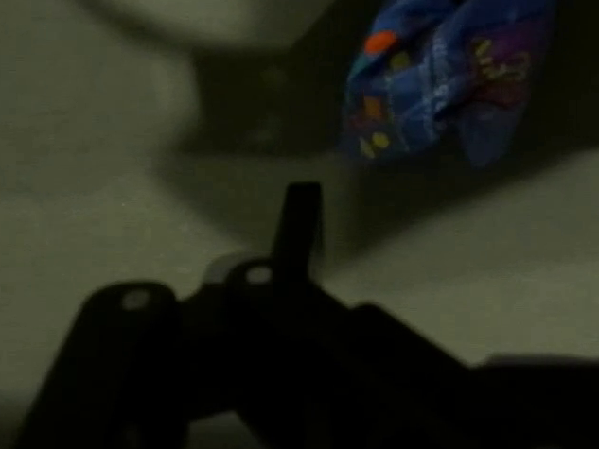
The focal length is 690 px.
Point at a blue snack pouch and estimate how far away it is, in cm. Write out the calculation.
Position in the image: (449, 60)
Endpoints: (380, 12), (537, 70)
Apparent size = sqrt((537 - 380)^2 + (70 - 12)^2) = 167 px
Real size: about 4.0 cm
Depth = focal length * real size / apparent size = 690 * 4.0 / 167 = 16.5 cm
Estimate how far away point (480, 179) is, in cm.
22.2
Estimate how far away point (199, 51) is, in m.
0.195
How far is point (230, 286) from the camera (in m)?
0.112
